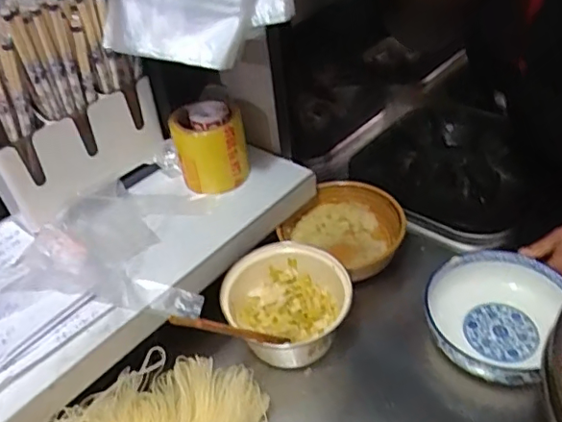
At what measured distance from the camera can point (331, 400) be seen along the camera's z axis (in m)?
0.628

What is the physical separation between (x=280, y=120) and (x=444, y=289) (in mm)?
310

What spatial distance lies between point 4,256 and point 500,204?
0.693 metres

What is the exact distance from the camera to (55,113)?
66.9 centimetres

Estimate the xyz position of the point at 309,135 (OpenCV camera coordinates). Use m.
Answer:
(0.057, -0.150, 1.082)

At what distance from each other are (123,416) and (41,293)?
0.179 meters

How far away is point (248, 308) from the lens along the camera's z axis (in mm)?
683

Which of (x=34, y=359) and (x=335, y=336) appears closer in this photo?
(x=34, y=359)

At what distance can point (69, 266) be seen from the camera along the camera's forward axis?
0.610 m

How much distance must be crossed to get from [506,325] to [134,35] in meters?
0.566

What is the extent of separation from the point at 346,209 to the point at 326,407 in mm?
303

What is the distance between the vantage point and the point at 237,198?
749 millimetres

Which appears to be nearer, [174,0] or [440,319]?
[174,0]

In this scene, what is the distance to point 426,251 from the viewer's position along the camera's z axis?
0.788m

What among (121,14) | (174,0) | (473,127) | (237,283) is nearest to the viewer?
(174,0)

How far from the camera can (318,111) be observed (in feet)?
3.482

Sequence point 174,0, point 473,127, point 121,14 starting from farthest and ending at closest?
1. point 473,127
2. point 121,14
3. point 174,0

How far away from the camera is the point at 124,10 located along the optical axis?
2.008ft

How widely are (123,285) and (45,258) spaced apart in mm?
90

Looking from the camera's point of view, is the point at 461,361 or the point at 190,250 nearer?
the point at 461,361

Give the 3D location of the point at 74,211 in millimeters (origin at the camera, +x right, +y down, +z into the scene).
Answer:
(-260, 0, 688)

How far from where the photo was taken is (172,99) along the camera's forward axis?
30.49 inches

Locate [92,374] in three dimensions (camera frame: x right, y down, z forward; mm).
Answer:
(-204, 177, 590)
